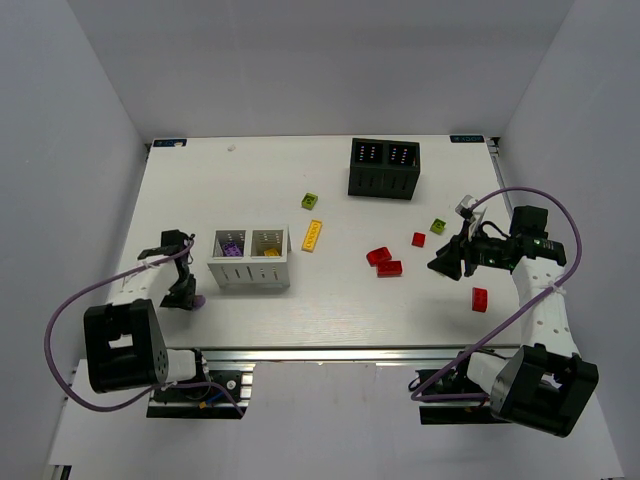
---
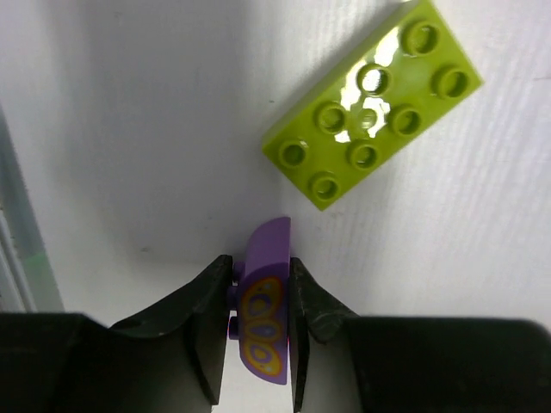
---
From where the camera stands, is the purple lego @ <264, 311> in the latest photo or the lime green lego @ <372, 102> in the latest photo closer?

lime green lego

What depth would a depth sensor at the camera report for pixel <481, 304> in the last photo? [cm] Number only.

16.9

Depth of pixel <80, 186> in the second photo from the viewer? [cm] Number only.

14.1

